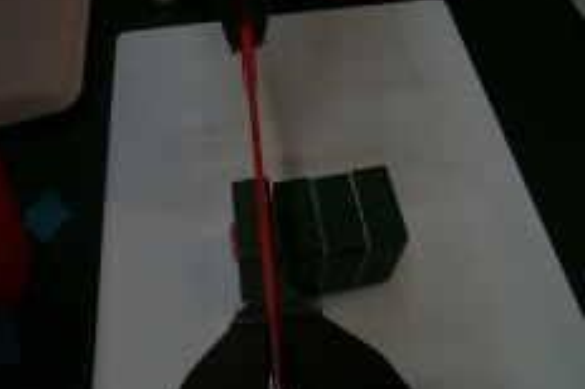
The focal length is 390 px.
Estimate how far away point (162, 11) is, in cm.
32.9
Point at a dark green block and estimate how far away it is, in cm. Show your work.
Location: (387, 231)
Edge pixels: (366, 226), (404, 222)
Size in pixels = √((404 - 366)² + (226 - 222)²) = 38 px
Real size ≈ 1.9 cm
Distance = focal length × real size / size in pixels = 390 × 1.9 / 38 = 19.5 cm
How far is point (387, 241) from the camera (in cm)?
19.7
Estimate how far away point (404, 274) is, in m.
0.236
